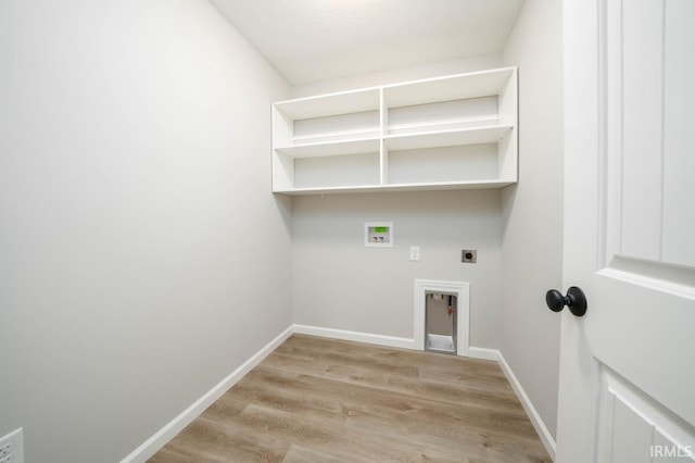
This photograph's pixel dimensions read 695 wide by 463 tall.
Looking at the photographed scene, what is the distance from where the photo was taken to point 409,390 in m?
1.59

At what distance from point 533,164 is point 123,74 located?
2.04 meters

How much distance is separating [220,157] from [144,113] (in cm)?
44

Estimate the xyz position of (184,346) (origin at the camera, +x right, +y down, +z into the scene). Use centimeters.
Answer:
(-90, 63, 132)

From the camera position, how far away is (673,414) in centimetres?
38

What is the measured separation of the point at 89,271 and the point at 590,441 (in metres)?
1.63

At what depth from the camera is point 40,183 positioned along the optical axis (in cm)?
82

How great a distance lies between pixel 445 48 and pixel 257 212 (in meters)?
1.88

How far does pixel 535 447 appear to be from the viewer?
1.18 meters

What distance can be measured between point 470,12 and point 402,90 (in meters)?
0.55

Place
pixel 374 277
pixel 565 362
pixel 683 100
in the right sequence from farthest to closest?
pixel 374 277
pixel 565 362
pixel 683 100

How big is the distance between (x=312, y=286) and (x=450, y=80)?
2026 mm

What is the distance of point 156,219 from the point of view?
1173 millimetres

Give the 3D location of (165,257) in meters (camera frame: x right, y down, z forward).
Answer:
(-0.93, 0.13, 1.22)

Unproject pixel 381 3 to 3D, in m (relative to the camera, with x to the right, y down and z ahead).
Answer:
(0.20, -1.34, 1.40)

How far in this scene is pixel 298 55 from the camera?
73.5 inches

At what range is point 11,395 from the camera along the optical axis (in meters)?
0.76

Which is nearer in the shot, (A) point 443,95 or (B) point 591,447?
(B) point 591,447

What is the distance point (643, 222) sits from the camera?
1.43 feet

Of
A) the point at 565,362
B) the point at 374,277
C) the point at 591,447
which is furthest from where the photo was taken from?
the point at 374,277

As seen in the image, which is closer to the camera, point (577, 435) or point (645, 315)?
point (645, 315)

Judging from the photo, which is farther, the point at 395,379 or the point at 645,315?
the point at 395,379

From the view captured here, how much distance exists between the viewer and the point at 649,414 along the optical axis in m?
0.41
